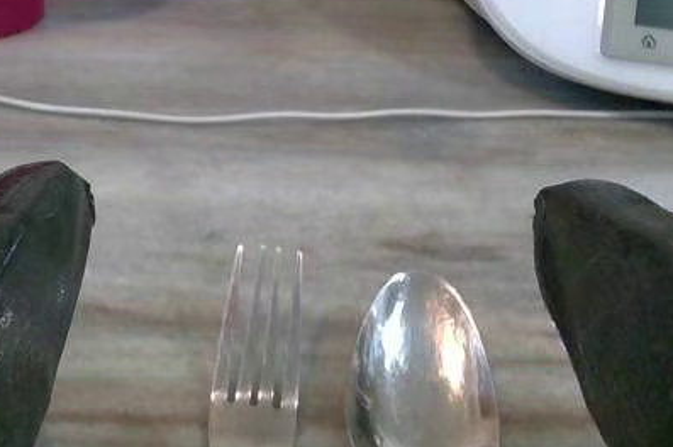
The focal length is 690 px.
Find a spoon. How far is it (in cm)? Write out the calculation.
Location: (426, 391)
Edges: (346, 420), (499, 420)
Apparent span = 499 - 346 = 153 px
Real span ≈ 3.8 cm
Depth = focal length × real span / apparent span = 690 × 3.8 / 153 = 17.1 cm
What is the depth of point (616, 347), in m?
0.080
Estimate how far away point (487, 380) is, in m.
0.178
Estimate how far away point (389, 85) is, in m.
0.363
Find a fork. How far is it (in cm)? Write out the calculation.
Location: (253, 391)
Edges: (209, 406), (297, 409)
Apparent span = √((297 - 209)² + (409 - 406)²) = 88 px
Real span ≈ 2.3 cm
Depth = focal length × real span / apparent span = 690 × 2.3 / 88 = 18.0 cm
